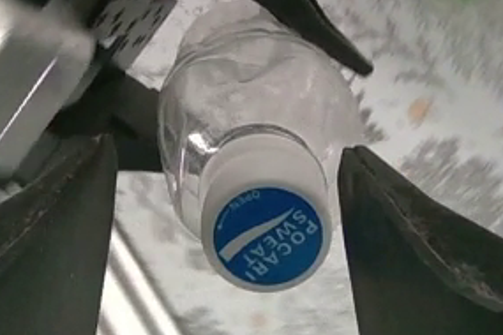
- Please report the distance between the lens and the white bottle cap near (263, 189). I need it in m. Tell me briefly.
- The depth of the white bottle cap near (263, 189) is 0.15 meters.
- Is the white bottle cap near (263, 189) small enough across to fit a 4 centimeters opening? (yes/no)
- Yes.
